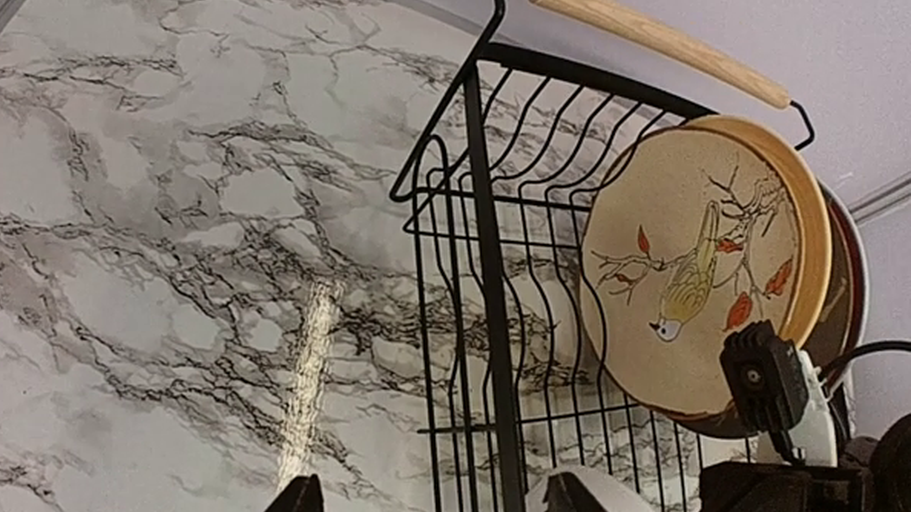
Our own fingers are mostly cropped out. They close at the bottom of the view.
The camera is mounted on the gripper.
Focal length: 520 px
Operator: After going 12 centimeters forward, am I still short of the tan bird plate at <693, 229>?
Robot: yes
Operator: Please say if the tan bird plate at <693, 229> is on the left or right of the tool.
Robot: right
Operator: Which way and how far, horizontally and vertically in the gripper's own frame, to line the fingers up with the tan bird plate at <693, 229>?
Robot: right 17.3 centimeters, down 3.9 centimeters
